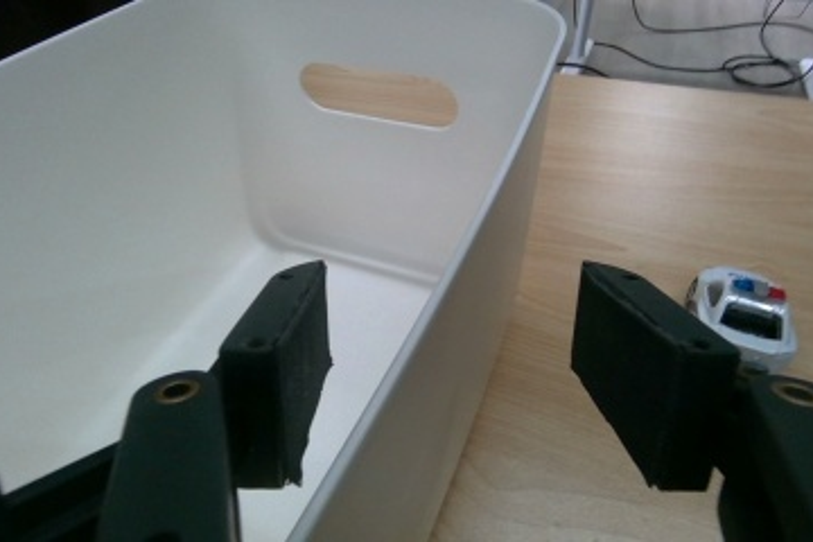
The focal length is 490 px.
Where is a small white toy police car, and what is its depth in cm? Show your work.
Location: (735, 299)
Edge pixels: (704, 270), (794, 356)
Apparent size = √((794 − 704)² + (356 − 270)²) = 124 px
True size ≈ 5.7 cm
Depth = focal length × true size / apparent size = 490 × 5.7 / 124 = 22.5 cm
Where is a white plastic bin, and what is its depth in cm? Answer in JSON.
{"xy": [150, 175], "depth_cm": 24.0}
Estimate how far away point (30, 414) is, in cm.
21.0
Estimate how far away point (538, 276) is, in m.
0.282
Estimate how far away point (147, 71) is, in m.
0.229
